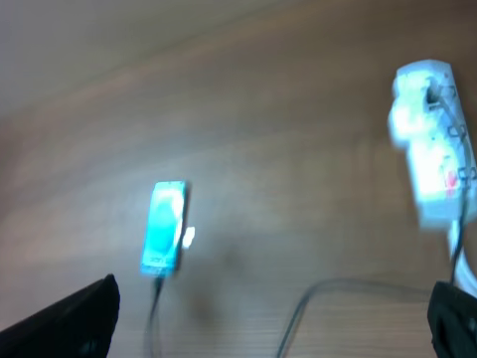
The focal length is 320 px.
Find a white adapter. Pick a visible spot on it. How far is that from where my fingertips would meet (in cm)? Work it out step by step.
Where the fingertips would meet: pixel (273, 296), depth ≈ 9.5 cm
White adapter: pixel (428, 127), depth ≈ 37.0 cm
Forward = object depth - fingertip depth = 37.0 - 9.5 = 27.5 cm
Right of the fingertips ≈ 17.9 cm
Down from the fingertips ≈ -9.3 cm
Total distance = sqrt(forward^2 + right^2 + down^2) = sqrt(27.5^2 + 17.9^2 + (-9.3)^2) = 34.1 cm
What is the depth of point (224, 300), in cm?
46.4
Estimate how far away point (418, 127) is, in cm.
37.3
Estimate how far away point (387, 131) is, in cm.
44.2
